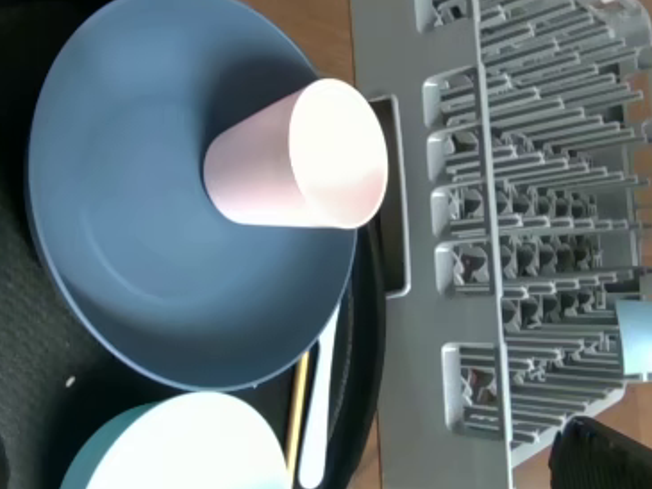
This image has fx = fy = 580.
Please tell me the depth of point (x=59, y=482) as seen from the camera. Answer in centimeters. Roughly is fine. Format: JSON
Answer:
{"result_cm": 26}
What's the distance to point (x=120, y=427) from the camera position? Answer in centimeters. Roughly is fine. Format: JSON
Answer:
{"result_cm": 25}
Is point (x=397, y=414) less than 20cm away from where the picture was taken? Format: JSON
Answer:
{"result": false}
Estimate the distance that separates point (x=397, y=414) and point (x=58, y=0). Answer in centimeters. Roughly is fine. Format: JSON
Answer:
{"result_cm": 35}
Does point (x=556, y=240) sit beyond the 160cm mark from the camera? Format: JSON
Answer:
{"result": false}
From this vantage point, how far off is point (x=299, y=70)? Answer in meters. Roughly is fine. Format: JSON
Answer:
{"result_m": 0.34}
